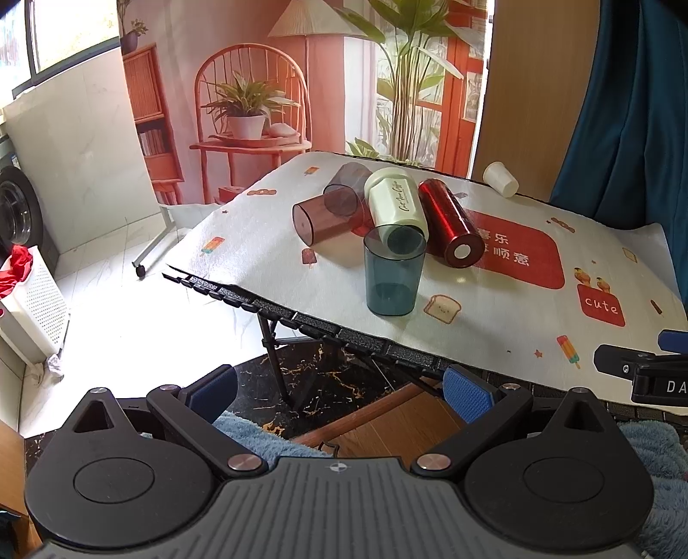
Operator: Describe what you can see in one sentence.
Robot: Several cups and bottles are grouped on a table with a white printed cover, with my black gripper in front and a mural of a chair and plants behind.
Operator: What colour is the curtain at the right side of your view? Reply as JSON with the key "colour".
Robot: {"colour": "blue"}
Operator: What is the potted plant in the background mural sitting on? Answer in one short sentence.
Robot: The potted plant is on a chair.
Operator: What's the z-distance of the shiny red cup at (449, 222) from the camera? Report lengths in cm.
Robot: 45
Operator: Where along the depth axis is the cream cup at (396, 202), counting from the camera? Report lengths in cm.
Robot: 44
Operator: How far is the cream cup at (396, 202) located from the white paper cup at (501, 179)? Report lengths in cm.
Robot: 34
